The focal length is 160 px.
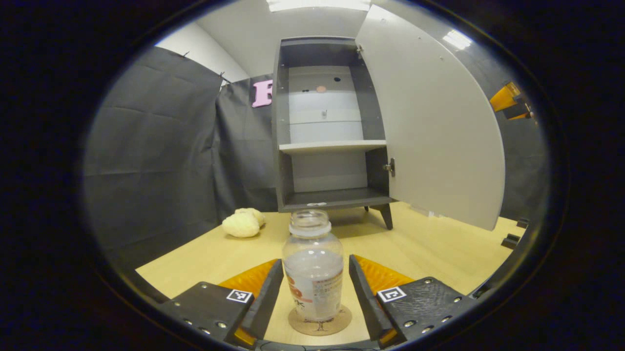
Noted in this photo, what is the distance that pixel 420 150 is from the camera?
0.999 feet

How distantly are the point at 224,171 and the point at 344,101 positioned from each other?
1023 mm

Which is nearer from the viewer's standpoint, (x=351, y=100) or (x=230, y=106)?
(x=351, y=100)

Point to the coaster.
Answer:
(320, 321)

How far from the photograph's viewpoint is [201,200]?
92.0cm

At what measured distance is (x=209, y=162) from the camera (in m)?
1.065

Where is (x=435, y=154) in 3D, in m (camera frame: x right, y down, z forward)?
(0.260, -0.056, 0.251)

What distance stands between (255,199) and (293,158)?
572 millimetres

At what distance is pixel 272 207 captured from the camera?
1.096 metres

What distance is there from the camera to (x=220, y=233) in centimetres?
56.1

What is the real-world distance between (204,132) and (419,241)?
60.45 inches

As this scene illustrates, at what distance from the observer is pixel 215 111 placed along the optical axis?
1.147m

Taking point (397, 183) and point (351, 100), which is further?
point (351, 100)

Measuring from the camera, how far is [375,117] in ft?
1.803

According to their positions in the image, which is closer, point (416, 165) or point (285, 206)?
point (416, 165)

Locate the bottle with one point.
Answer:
(313, 270)

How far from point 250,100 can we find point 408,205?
155.8cm

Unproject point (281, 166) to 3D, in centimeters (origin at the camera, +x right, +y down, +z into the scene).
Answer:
(-9.9, -4.1, 50.5)

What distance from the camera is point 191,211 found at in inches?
31.77
